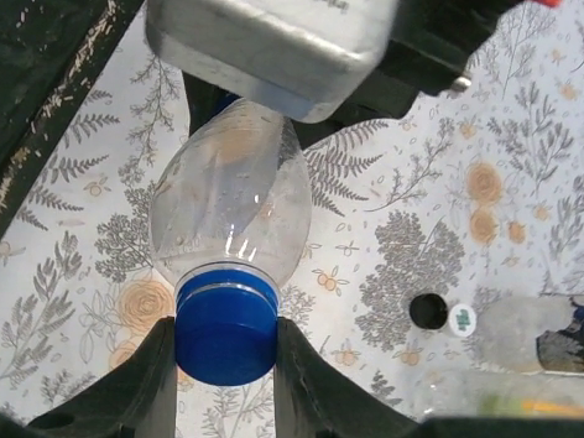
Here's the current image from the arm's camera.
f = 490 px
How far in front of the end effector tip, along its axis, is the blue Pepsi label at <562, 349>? 94 mm
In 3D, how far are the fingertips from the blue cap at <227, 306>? 19 mm
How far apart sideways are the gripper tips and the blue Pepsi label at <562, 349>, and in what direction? right: 232 mm
